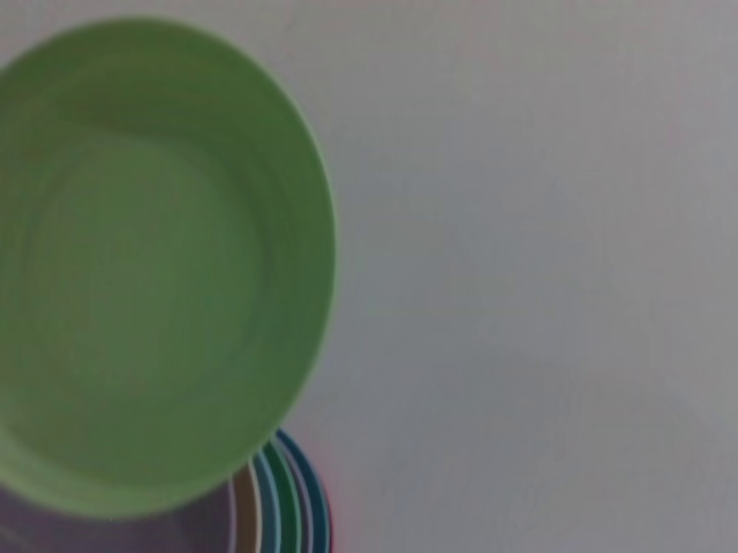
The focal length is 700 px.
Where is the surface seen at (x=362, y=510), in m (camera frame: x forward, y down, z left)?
(0.530, 0.176, 0.011)

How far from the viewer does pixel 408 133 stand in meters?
0.651

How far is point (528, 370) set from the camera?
54.5cm

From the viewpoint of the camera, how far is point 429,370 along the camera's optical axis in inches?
22.01

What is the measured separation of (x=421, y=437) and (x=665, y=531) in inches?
7.17

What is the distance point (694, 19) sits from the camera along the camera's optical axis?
2.114ft

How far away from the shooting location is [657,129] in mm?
602

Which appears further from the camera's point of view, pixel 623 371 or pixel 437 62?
pixel 437 62

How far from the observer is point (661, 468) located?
505mm

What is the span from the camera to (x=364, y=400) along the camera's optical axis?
1.837ft

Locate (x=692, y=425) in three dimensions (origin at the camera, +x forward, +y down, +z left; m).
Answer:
(0.511, 0.107, -0.229)

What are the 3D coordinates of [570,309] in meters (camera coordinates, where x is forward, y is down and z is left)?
(0.556, 0.025, -0.154)

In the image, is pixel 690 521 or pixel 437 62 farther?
pixel 437 62

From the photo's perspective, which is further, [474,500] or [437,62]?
[437,62]

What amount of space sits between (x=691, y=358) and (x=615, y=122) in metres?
0.216

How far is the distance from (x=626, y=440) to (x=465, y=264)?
0.184 m

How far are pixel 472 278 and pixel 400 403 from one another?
12.0 centimetres

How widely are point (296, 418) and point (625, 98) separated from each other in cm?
39.7

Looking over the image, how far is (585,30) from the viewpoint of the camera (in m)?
0.657

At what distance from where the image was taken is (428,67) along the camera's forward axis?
67.7 cm

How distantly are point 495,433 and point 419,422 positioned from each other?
0.059 metres
